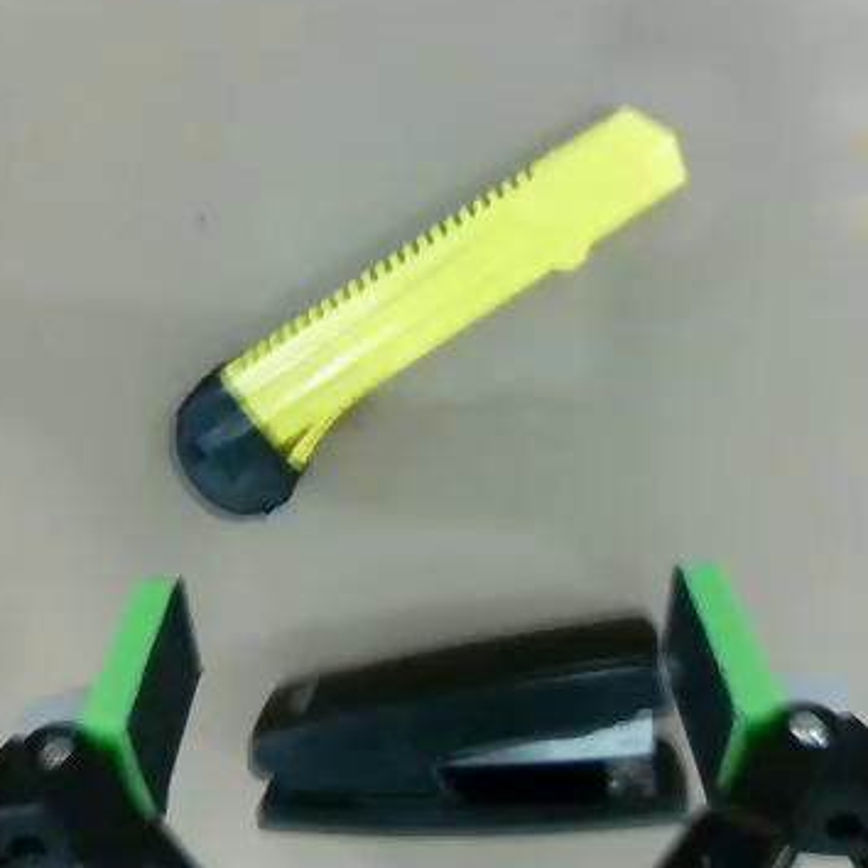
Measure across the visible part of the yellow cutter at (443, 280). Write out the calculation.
Actual size ≈ 14.2 cm
Opposite edges: (193, 480), (648, 118)
Apparent size = √((648 - 193)² + (480 - 118)²) = 581 px
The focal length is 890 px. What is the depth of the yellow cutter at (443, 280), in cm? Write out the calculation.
Depth = focal length · actual size / apparent size = 890 · 14.2 / 581 = 21.8 cm
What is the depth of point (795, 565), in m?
0.22
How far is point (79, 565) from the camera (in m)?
0.25
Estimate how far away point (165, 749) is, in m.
0.11
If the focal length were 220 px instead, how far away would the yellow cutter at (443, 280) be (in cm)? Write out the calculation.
Depth = focal length · actual size / apparent size = 220 · 14.2 / 581 = 5.4 cm
